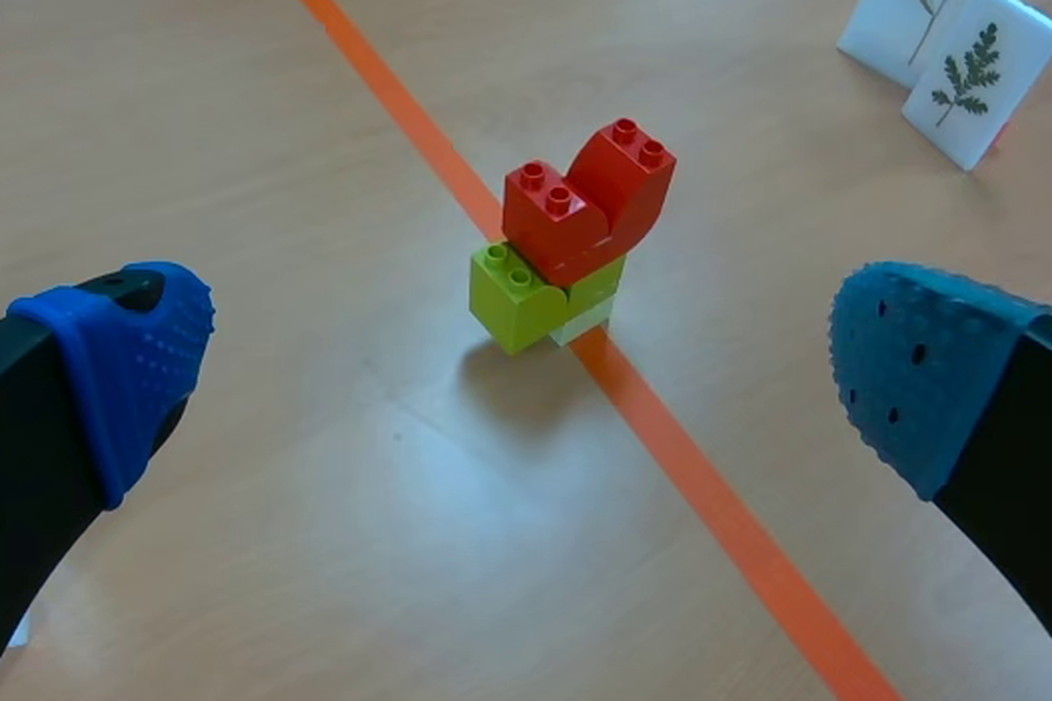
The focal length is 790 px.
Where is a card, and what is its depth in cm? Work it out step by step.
Position in the image: (997, 50)
Edge pixels: (931, 140), (1023, 2)
Size in the image = sqrt((1023 - 931)^2 + (140 - 2)^2) = 166 px
Real size ≈ 9.1 cm
Depth = focal length * real size / size in the image = 790 * 9.1 / 166 = 43.3 cm
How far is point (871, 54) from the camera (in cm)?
52.2
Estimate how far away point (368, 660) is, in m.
0.283
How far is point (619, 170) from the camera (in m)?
0.308
